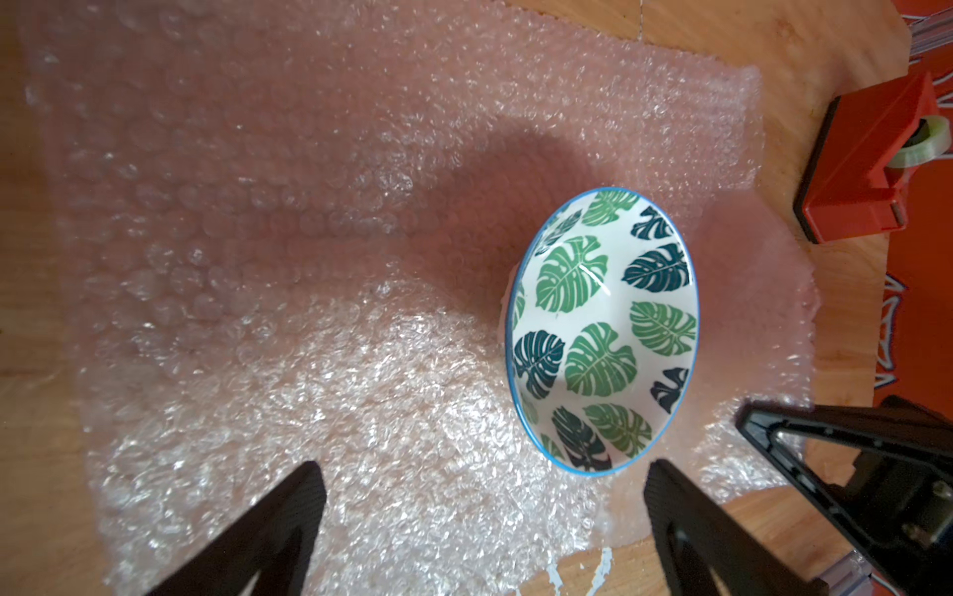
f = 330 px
How far above or below the gripper's pointing line is the bubble wrap @ (312,166) in the wrist camera image? Use a full sentence. From the hand camera's perspective, the bubble wrap @ (312,166) is offset from the gripper centerline by 3 in up.
From the jaws, how far left or right is the bubble wrap @ (312,166)? Use a full sentence. The lateral offset of the bubble wrap @ (312,166) from the gripper fingertips is 3 in left.
distance gripper fingertips→the bowl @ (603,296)? Use a full sentence. The distance from the fingertips to the bowl is 5 in.
How far must the end effector move forward until its tips are level with the bubble wrap @ (312,166)? Use a full sentence. Counting only the direction the gripper points, the bubble wrap @ (312,166) is ahead of the jaw tips by 3 in.
